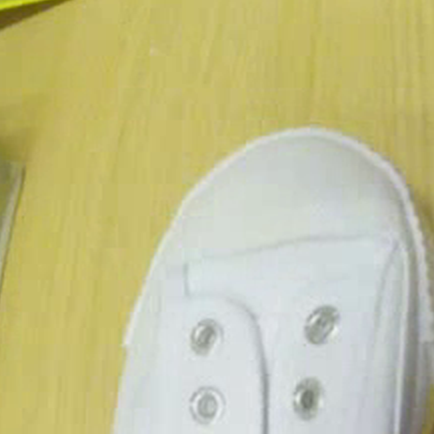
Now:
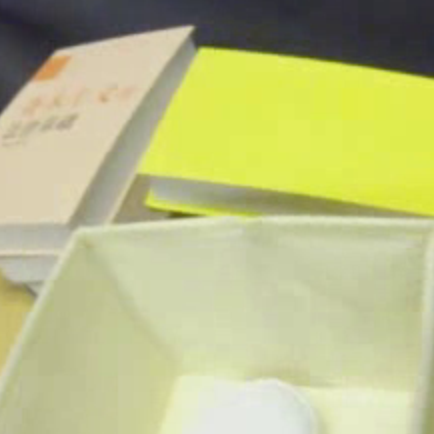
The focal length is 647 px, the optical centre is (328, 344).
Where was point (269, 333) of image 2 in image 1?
out of view
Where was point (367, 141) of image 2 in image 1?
out of view
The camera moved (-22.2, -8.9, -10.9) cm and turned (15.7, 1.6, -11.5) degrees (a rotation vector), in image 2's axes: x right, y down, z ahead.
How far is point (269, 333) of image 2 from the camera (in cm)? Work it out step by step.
Match in image 1: out of view, so can't triangulate
Depth by eye ≈ 36.4 cm
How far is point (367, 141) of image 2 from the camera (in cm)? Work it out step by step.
Match in image 1: out of view, so can't triangulate
Depth by eye ≈ 43.6 cm
